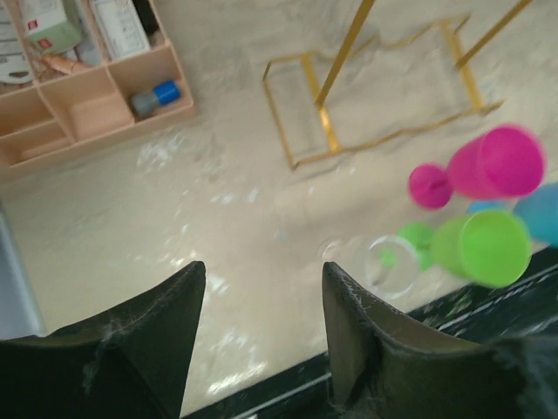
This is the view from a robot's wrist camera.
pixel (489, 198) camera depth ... 15 inches
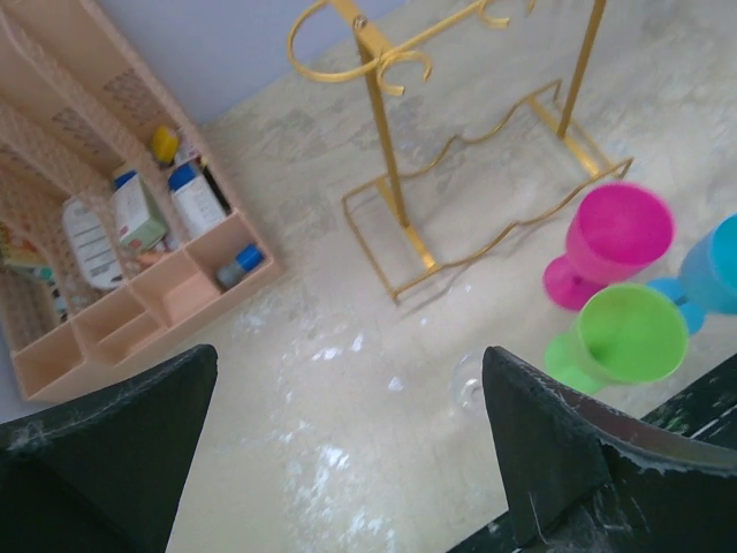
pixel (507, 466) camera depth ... 5 inches
